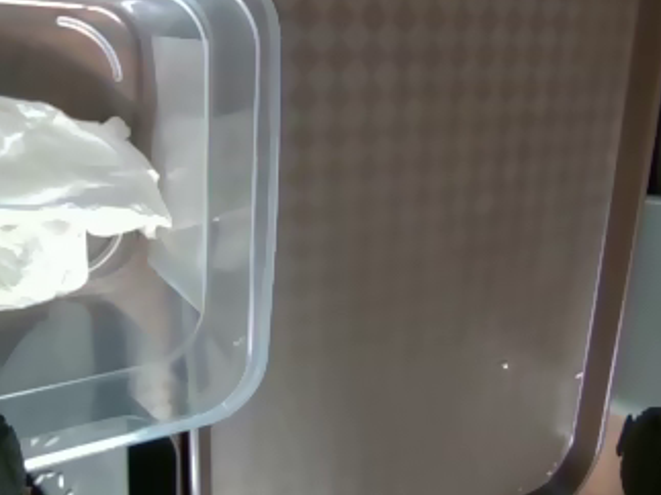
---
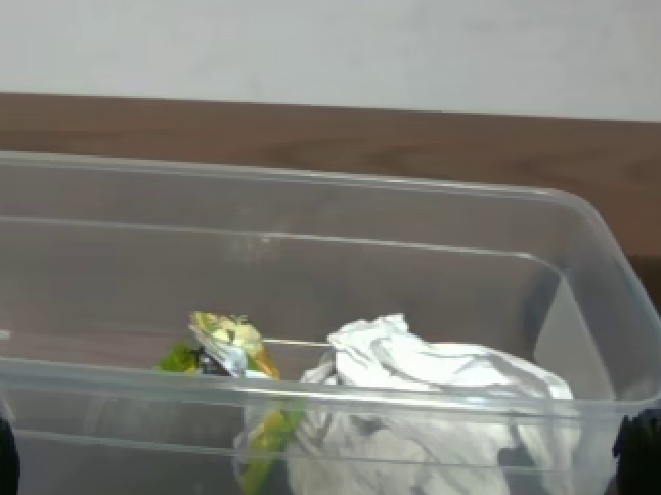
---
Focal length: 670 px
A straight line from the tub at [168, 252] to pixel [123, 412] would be 5.1in long.
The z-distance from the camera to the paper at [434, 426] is 7.9in.
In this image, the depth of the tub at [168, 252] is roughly 12.6in.
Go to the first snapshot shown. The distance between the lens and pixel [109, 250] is 10.5in.
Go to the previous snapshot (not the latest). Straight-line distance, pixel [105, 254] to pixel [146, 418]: 3.8in.
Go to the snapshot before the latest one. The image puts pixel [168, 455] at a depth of 12.2in.
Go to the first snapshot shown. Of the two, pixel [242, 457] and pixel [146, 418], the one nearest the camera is pixel [146, 418].
